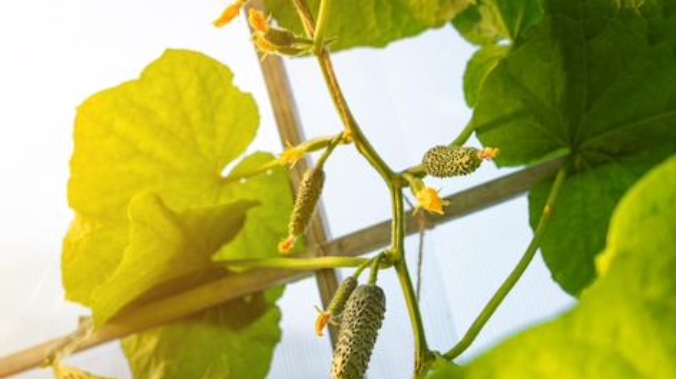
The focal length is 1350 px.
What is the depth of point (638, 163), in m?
0.765
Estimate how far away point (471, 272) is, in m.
0.848
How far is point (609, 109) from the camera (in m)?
0.747
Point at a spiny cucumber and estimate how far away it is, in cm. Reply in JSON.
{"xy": [355, 339], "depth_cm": 64.1}
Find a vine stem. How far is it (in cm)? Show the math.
Position in the image: (514, 272)
Opposite edges: (451, 359), (567, 163)
Size in pixels = sqrt((567 - 451)^2 + (359 - 163)^2) = 228 px
Actual size: about 11.5 cm
Depth = focal length * actual size / size in pixels = 1350 * 11.5 / 228 = 68.1 cm
